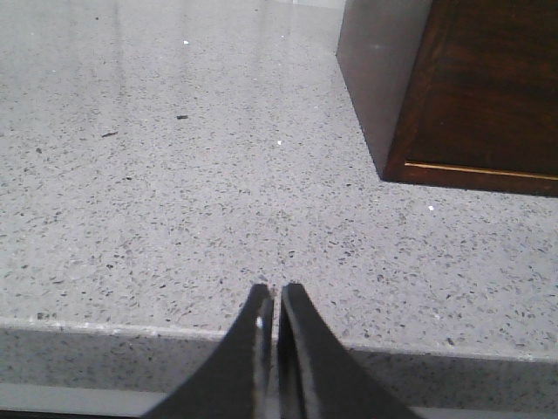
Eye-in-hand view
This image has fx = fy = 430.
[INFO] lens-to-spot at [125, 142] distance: 27.7 cm
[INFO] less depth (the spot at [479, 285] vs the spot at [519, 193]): the spot at [479, 285]
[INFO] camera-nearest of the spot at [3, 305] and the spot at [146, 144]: the spot at [3, 305]
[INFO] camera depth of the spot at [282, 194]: 24.6 cm
